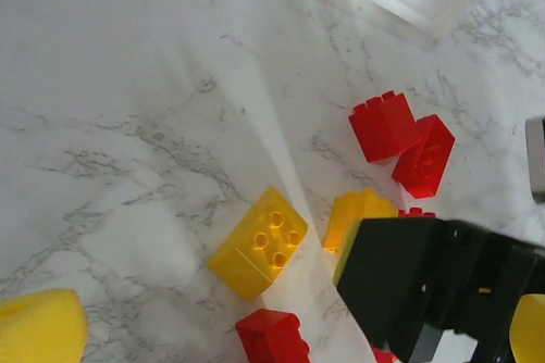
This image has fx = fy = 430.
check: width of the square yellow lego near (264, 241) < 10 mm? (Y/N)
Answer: N
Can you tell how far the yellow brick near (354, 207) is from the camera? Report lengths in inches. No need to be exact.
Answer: 11 in
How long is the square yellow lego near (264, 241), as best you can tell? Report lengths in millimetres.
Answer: 57 mm
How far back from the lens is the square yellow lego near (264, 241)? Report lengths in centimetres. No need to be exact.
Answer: 23 cm
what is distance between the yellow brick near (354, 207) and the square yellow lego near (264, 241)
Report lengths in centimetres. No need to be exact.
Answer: 7 cm
